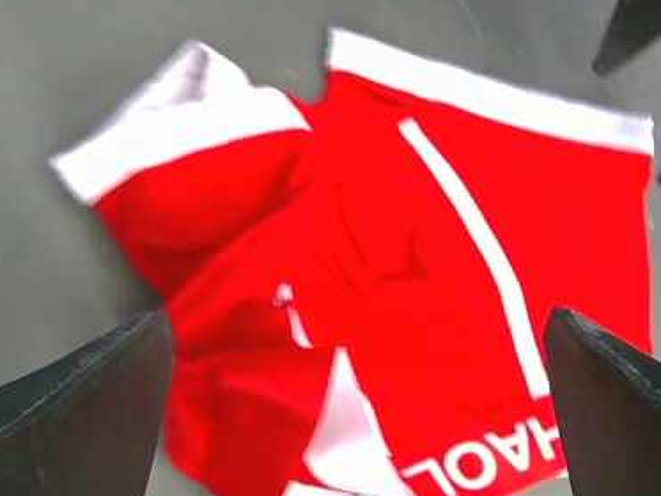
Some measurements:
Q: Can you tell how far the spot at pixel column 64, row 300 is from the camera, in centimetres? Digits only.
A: 26.1
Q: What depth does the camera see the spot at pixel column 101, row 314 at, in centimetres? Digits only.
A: 26.5
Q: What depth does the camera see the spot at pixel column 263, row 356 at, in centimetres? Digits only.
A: 23.3
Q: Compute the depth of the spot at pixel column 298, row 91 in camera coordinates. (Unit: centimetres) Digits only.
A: 30.7
